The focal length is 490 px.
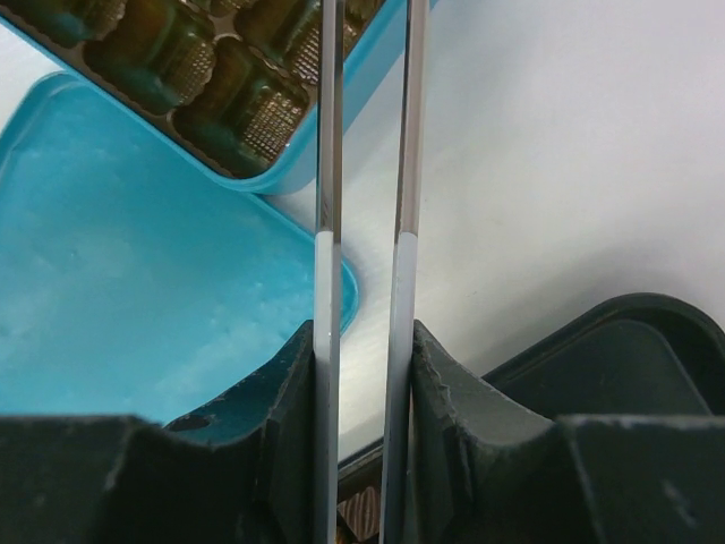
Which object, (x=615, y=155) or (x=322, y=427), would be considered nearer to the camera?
(x=322, y=427)

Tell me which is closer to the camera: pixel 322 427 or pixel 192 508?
pixel 192 508

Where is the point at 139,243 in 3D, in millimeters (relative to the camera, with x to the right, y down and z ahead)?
(-109, -14, 240)

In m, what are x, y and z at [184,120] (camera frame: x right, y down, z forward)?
(-0.070, -0.059, 0.192)

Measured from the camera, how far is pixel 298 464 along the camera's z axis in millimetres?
85

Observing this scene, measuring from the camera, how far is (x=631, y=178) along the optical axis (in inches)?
8.69

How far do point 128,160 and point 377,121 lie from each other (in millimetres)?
121

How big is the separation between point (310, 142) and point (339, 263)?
0.09 meters

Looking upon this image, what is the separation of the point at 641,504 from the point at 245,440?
4.0 centimetres

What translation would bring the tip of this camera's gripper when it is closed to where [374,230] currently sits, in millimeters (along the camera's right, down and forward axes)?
(6, -37, 84)

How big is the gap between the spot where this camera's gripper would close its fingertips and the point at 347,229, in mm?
93

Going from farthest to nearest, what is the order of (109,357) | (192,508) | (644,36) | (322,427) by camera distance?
(109,357), (644,36), (322,427), (192,508)

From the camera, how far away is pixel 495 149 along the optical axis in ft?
0.73

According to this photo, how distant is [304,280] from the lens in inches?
9.29

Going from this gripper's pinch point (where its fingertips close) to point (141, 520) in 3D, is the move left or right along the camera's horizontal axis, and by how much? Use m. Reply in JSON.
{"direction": "left", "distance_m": 0.016}

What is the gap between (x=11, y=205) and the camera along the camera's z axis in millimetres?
243

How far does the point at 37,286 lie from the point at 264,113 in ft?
0.48

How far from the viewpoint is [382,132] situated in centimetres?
22.7

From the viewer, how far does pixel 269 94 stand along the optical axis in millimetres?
221

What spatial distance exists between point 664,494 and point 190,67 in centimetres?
23.9

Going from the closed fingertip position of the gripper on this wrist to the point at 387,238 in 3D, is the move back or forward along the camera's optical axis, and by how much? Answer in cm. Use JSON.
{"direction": "forward", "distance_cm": 8.3}

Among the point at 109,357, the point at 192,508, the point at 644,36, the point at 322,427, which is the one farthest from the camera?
the point at 109,357

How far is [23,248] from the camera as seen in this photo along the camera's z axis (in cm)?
24.6

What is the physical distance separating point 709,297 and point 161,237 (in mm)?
261

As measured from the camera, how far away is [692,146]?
217mm

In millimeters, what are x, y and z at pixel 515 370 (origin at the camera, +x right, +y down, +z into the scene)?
(70, 45, 223)

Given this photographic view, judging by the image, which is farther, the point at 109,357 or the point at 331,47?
the point at 109,357
